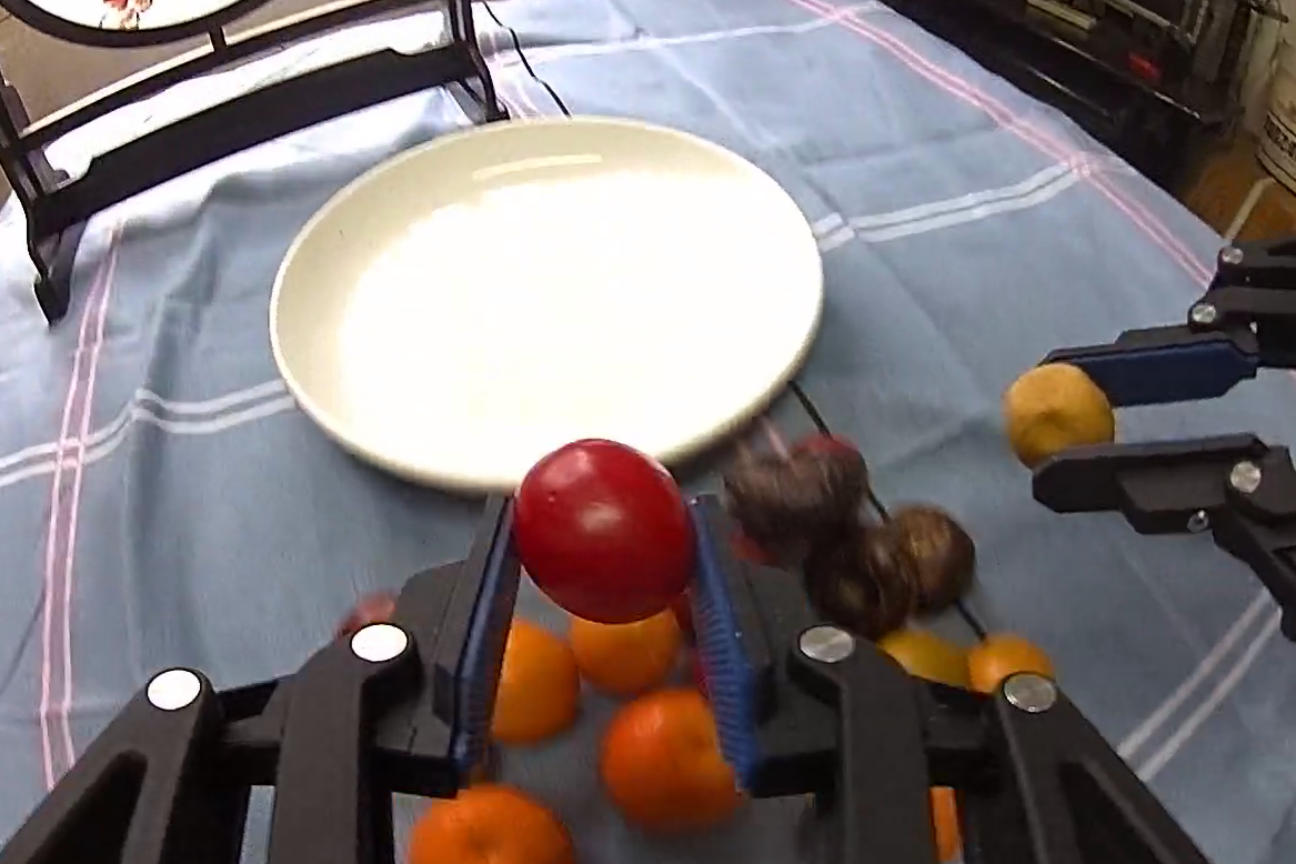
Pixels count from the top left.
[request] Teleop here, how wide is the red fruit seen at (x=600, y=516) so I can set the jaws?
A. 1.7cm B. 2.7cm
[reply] B
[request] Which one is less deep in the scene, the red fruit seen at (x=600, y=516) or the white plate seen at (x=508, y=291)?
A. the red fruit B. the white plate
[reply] A
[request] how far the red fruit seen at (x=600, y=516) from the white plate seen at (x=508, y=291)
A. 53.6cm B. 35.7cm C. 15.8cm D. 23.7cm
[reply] D
